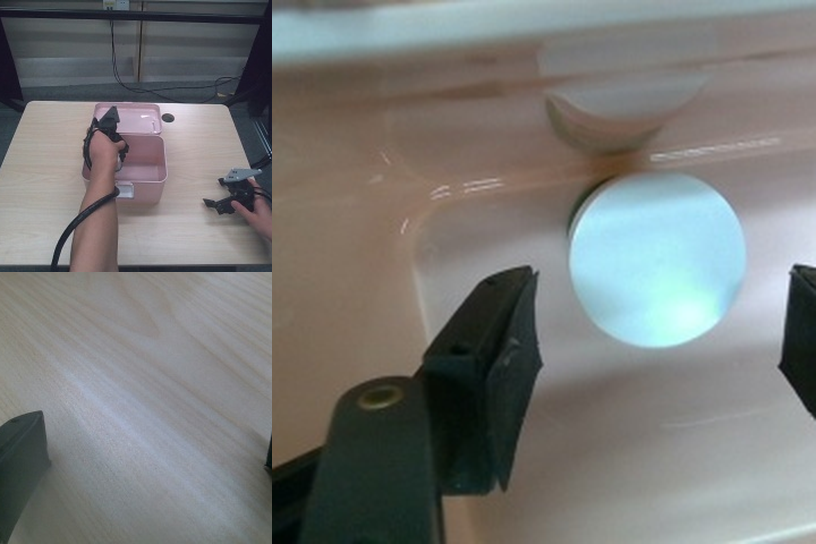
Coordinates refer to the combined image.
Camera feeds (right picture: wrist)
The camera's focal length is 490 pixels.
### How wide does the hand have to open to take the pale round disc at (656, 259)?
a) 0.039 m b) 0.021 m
a

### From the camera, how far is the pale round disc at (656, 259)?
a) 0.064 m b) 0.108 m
b

